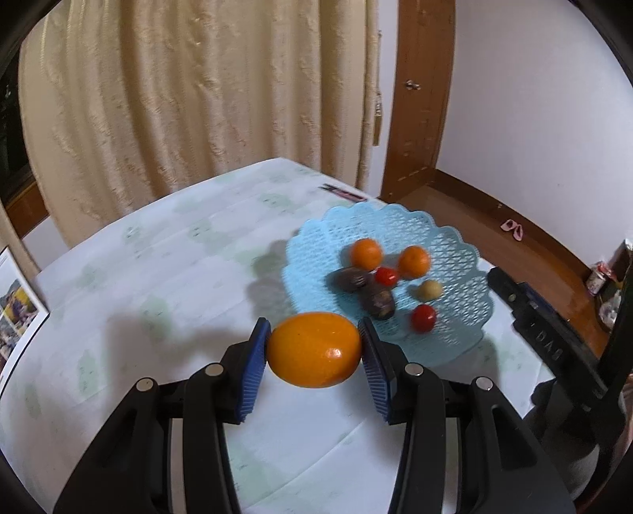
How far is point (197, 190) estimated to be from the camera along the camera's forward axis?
42.9 cm

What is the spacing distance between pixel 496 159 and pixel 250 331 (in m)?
2.400

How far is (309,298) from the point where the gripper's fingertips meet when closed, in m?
0.090

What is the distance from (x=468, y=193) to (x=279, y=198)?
2286mm

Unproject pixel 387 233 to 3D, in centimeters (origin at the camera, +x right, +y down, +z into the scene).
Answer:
(9.5, -3.5, 30.5)

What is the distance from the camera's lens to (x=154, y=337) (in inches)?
8.53

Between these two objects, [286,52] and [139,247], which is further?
[286,52]

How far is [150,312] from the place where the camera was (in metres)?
0.239

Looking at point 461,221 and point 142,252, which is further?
point 461,221

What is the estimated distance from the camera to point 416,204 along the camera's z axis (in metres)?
1.922

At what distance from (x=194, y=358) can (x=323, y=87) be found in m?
0.918

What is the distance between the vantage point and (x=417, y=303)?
0.252 m

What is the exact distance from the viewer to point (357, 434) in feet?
0.525

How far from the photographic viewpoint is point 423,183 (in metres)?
2.122

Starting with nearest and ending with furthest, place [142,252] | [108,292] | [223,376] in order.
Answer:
[223,376]
[108,292]
[142,252]

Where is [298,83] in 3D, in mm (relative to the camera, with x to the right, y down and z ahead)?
(-55, -593, 656)

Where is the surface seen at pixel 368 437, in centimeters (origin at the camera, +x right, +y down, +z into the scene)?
(4.4, 14.5, 15.7)

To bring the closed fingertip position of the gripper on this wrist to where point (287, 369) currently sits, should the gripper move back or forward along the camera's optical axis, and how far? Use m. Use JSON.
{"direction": "back", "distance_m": 0.034}

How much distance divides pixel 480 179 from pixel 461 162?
24.6cm

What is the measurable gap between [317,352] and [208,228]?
32.3 cm

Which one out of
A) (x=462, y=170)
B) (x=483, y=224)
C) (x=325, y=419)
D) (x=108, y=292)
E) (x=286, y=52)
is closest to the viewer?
(x=325, y=419)

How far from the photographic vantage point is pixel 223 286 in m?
0.273

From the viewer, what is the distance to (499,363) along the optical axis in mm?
190

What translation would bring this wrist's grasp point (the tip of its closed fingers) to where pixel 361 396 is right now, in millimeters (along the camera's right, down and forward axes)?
(41, 83, 54)

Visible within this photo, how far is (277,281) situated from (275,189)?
9.04 inches

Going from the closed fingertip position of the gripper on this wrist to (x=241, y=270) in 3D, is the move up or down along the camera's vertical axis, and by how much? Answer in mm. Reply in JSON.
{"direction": "up", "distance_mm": 23}

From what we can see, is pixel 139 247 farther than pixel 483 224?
No
